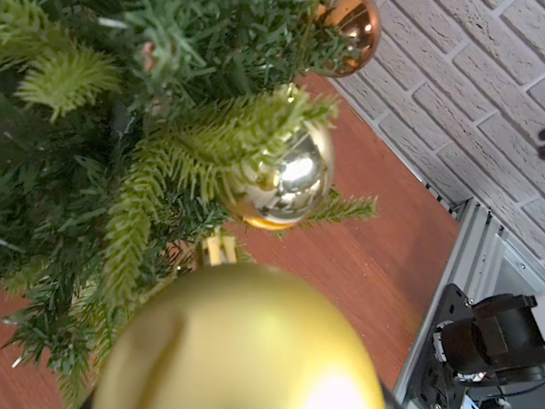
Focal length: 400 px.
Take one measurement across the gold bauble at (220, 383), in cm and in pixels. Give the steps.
Real span: about 5.2 cm
Edge pixels: (98, 385), (379, 382)
Span in the image = sqrt((379 - 98)^2 + (385 - 382)^2) = 281 px
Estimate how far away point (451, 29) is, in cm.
66.6
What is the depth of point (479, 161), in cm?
74.3
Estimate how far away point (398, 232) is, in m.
0.649
